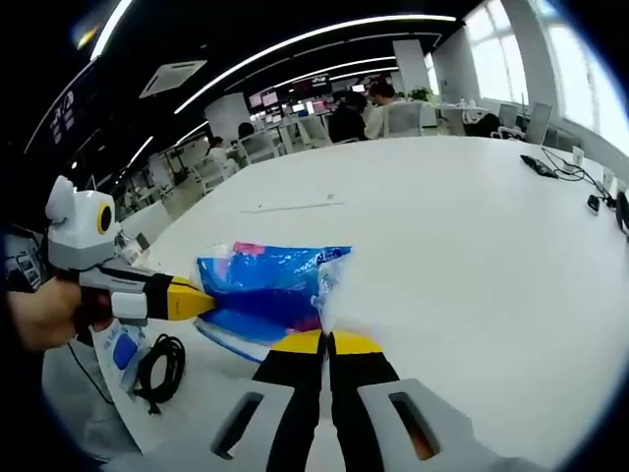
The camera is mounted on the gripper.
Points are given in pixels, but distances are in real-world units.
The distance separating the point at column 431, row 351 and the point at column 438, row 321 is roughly 4 cm.
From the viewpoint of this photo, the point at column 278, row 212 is 47 cm away.
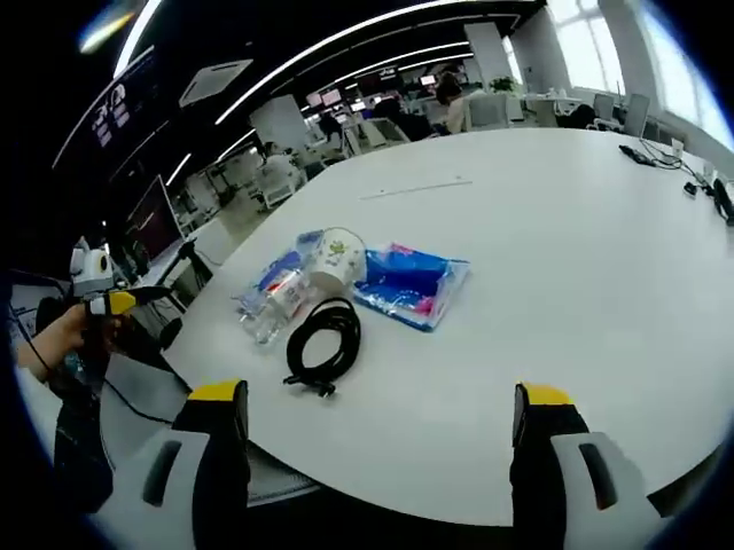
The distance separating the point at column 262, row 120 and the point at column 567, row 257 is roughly 620 cm.
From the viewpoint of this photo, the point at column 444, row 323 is 25 cm away.
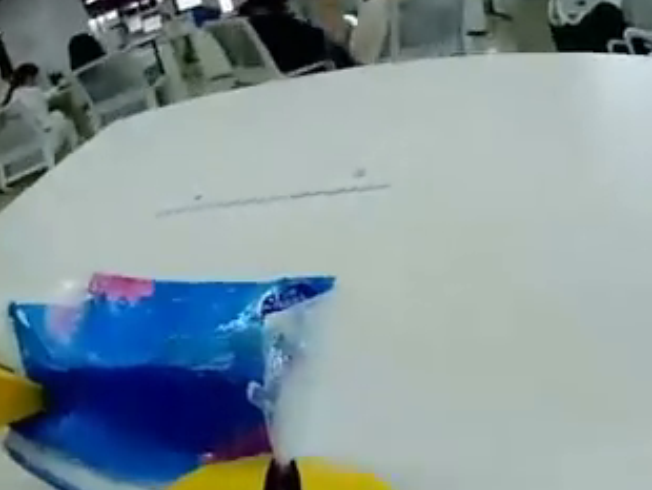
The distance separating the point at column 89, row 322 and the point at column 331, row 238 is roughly 27 cm.
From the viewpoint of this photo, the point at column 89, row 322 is 15 cm away.
